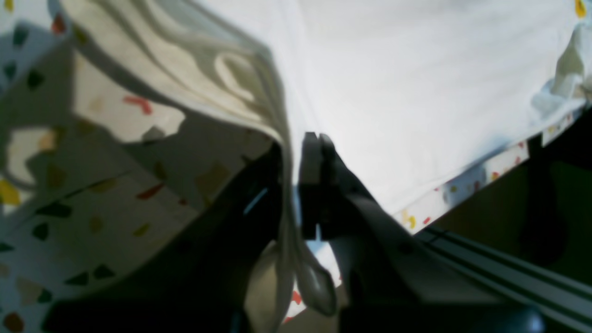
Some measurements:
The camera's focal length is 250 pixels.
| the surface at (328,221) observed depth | 9.3 centimeters. |
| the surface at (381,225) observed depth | 6.9 centimeters. |
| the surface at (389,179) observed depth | 18.1 centimeters. |
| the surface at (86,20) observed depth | 10.4 centimeters. |
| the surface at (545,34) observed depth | 23.6 centimeters. |
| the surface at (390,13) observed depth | 16.1 centimeters. |
